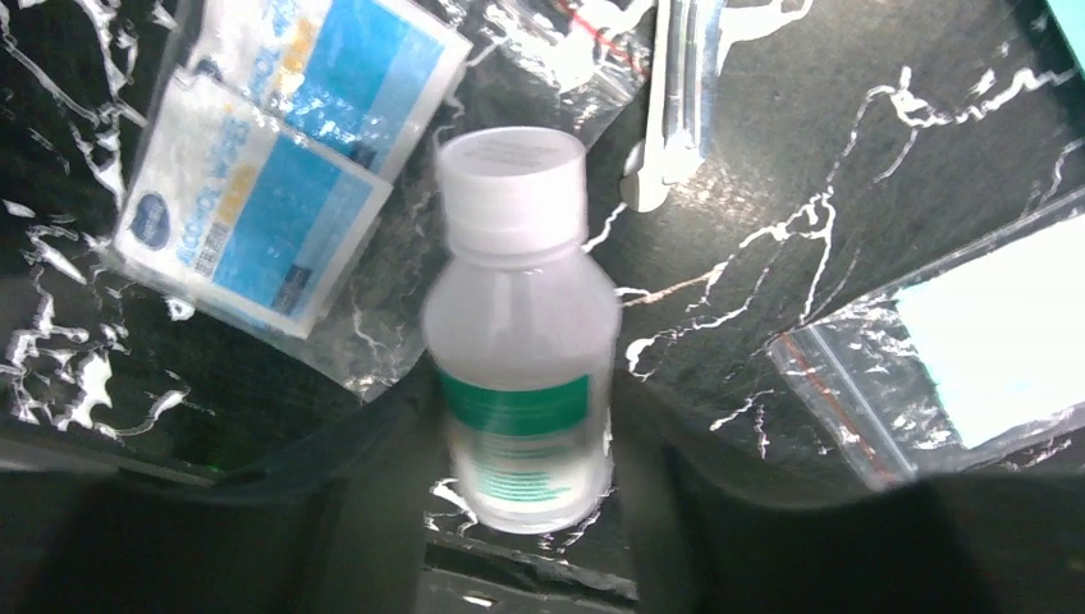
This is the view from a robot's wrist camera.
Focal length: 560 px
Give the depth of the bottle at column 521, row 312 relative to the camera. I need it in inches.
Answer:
About 4.4 inches
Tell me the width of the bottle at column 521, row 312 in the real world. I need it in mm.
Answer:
About 44 millimetres
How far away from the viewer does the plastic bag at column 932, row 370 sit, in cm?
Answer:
About 16.4 centimetres
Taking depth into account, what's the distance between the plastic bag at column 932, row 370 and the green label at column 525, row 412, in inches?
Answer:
About 5.1 inches
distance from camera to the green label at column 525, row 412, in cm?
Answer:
About 12.1 centimetres
